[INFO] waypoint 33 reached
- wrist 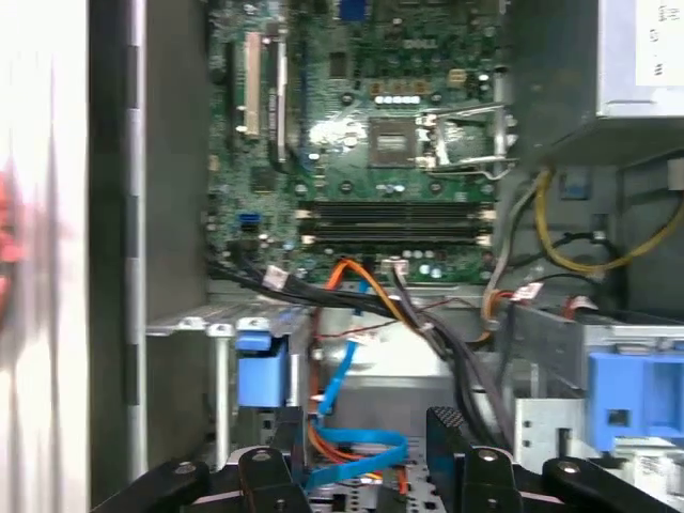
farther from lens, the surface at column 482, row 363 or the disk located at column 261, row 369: surface at column 482, row 363
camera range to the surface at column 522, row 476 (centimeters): 11.0
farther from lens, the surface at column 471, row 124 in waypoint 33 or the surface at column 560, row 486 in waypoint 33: surface at column 471, row 124 in waypoint 33
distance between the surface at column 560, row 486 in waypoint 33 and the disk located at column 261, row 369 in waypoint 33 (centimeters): 15.6
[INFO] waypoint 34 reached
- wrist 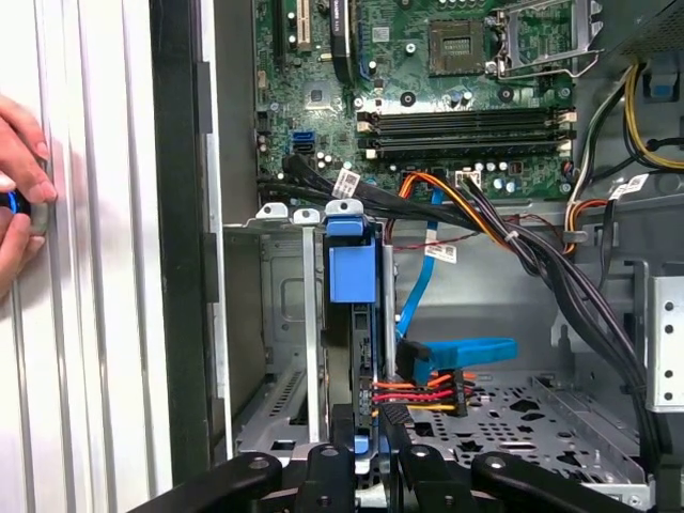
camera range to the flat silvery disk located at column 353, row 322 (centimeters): 20.4
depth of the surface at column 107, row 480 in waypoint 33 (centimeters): 21.3
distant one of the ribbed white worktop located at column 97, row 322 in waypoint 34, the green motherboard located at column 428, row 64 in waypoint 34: ribbed white worktop
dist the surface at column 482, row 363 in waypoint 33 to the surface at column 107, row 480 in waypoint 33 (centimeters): 23.4
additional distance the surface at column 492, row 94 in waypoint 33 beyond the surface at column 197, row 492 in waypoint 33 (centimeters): 25.5
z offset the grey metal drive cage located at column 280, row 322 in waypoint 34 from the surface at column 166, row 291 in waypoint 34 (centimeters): 17.0
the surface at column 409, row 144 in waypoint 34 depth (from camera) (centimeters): 32.5
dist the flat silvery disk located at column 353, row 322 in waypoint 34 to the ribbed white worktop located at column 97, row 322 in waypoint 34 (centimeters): 28.6
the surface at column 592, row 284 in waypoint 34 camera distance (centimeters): 25.2
